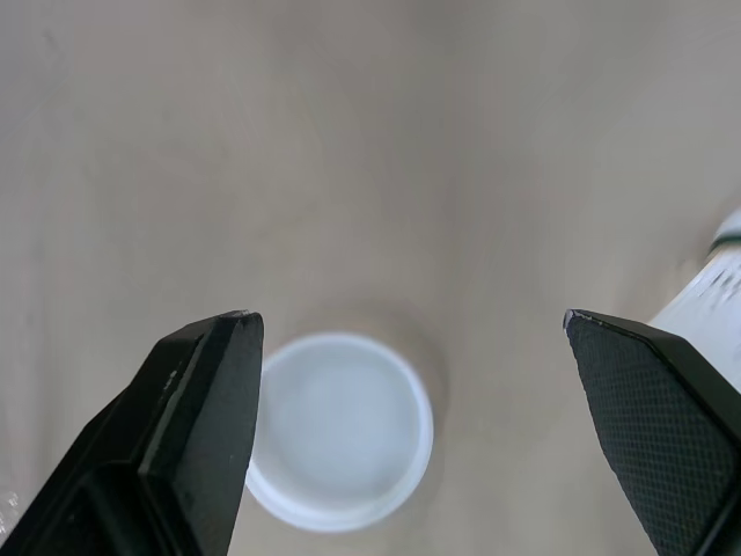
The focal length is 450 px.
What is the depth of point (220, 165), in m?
0.149
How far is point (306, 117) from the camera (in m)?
0.150
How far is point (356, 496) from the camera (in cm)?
15.2
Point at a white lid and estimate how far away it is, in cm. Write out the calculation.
Location: (337, 432)
Edge pixels: (328, 532), (359, 335)
Size in the image = sqrt((359 - 328)^2 + (532 - 335)^2) = 199 px
Physical size ≈ 6.7 cm
Depth = focal length * physical size / size in the image = 450 * 6.7 / 199 = 15.2 cm
